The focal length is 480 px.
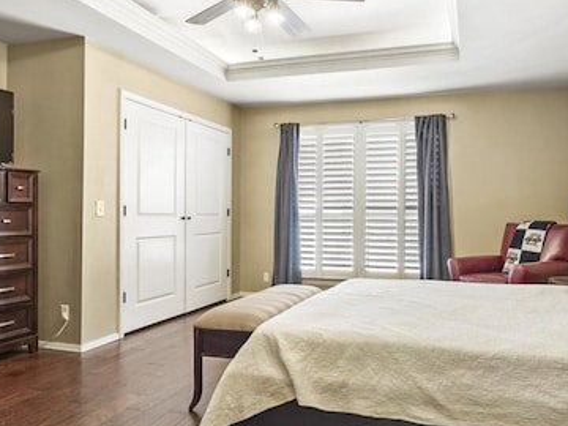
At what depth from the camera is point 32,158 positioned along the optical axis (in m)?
4.04

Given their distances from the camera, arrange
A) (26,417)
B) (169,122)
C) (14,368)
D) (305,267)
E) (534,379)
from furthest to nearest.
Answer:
(305,267)
(169,122)
(14,368)
(26,417)
(534,379)

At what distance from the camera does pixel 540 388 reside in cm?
152

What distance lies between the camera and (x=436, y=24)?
3.90 metres

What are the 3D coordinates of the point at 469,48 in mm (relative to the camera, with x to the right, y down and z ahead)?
(1495, -1323, 3771)

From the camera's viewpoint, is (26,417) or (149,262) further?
(149,262)

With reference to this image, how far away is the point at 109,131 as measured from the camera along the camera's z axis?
412 centimetres

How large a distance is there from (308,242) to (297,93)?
5.72 ft

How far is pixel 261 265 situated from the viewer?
605 cm

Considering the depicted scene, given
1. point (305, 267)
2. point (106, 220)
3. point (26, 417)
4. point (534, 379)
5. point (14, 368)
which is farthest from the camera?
point (305, 267)

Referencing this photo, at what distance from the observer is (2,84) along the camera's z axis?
4.09m

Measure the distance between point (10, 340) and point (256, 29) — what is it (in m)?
2.78

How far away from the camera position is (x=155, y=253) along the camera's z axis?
15.2 feet

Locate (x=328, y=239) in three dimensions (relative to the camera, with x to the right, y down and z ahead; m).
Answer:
(0.55, 0.31, 5.73)

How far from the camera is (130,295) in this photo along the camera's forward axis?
14.1 ft

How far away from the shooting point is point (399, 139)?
5408 mm

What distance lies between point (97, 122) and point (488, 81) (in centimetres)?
361

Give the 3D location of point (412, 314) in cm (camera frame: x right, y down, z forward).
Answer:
(58, 46, 210)

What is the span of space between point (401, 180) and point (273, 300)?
10.5 feet

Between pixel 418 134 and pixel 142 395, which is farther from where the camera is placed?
pixel 418 134

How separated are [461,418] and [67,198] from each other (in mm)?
3349

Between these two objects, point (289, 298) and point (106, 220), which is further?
point (106, 220)

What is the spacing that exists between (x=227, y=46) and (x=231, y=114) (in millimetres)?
1451
